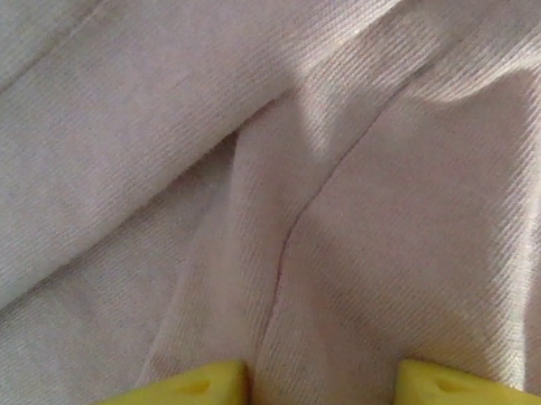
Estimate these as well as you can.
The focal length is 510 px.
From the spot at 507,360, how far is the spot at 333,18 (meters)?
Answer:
Approximately 0.062m
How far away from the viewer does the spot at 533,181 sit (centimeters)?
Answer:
Approximately 8.0cm
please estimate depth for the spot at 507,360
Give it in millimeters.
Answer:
Approximately 81mm
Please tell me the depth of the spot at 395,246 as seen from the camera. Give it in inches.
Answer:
Approximately 3.4in
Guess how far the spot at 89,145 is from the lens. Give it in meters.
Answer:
Approximately 0.094m
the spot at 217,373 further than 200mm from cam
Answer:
Nope
